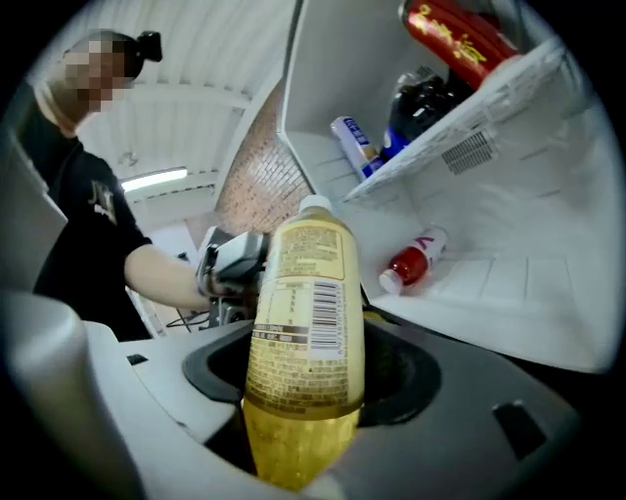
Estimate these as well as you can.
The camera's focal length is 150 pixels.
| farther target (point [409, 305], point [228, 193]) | point [228, 193] |
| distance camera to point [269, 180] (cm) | 160.5 |
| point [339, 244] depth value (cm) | 8.0 |
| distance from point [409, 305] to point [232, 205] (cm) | 279.0 |
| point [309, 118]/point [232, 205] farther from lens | point [232, 205] |
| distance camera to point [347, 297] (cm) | 6.8 |
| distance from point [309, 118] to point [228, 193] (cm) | 262.6 |
